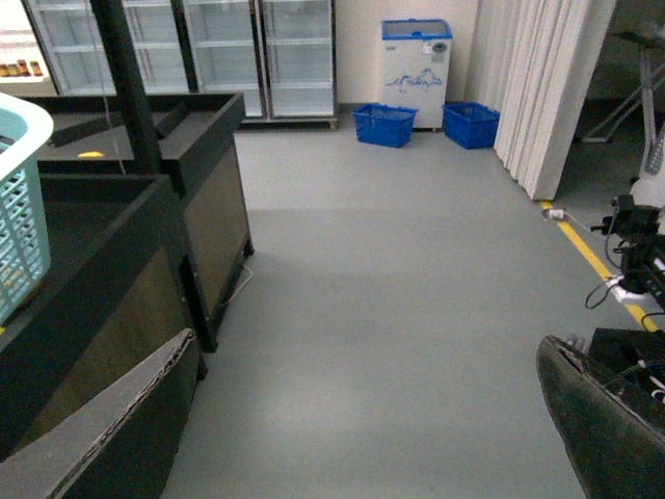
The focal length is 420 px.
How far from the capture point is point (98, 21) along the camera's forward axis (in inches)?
36.28

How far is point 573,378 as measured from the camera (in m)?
0.08

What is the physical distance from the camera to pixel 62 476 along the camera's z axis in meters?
0.06

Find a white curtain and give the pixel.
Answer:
(540, 83)

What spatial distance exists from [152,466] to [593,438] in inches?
3.38

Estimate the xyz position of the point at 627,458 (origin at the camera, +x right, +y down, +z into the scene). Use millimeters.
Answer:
(52, 36, 72)

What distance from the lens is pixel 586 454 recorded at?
8.2 centimetres

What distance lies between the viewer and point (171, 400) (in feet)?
0.28

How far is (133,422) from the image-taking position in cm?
7.2

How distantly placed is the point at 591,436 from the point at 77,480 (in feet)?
0.30

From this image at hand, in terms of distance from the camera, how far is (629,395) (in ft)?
0.24

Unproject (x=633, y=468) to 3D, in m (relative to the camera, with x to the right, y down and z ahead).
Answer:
(0.052, 0.037, 0.071)

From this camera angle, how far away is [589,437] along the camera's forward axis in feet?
0.26
